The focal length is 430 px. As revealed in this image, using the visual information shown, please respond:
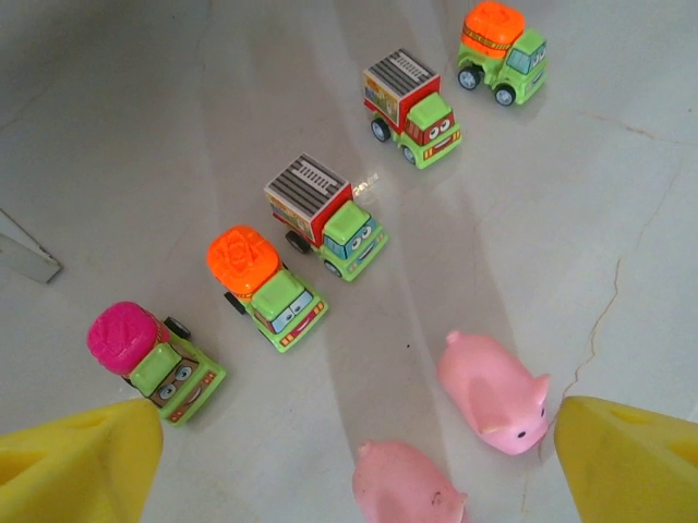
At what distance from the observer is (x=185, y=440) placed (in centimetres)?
18.0

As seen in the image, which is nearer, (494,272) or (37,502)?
(37,502)

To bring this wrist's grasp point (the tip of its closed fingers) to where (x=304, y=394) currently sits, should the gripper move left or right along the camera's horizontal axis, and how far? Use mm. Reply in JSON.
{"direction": "left", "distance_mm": 21}

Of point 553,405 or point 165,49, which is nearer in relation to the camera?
point 553,405

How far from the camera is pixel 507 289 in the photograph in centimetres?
19.3

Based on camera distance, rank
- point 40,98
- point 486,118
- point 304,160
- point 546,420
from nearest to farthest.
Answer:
point 546,420
point 304,160
point 486,118
point 40,98

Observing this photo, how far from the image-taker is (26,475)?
0.062m

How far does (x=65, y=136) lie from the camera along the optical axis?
10.41 inches

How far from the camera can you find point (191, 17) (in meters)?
0.301

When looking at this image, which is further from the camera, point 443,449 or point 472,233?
point 472,233

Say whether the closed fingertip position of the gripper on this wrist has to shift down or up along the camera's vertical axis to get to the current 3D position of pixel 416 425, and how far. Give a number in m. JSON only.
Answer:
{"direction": "down", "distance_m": 0.032}

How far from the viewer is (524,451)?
15.4 centimetres

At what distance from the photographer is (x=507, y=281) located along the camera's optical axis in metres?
0.195

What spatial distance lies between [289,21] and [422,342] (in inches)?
9.22

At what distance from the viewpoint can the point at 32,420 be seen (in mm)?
190

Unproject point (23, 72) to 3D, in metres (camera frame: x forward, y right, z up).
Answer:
(0.295, -0.227, 0.131)

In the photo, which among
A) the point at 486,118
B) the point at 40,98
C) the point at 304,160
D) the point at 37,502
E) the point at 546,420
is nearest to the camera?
the point at 37,502

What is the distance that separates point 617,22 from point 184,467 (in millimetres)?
335

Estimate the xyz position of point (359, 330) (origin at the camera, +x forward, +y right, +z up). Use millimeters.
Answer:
(192, 4, -31)

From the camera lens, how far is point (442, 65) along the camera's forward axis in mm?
256

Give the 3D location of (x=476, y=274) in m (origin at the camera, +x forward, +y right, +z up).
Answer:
(0.198, 0.058, -0.006)

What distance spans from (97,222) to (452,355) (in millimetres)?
199

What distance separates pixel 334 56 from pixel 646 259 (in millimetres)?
208

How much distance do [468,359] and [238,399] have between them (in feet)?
0.324

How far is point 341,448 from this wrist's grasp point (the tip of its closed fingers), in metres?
0.089

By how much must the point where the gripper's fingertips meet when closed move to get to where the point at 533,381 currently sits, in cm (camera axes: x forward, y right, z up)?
(6.0, 6.5, -0.9)

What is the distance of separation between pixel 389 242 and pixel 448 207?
3.5cm
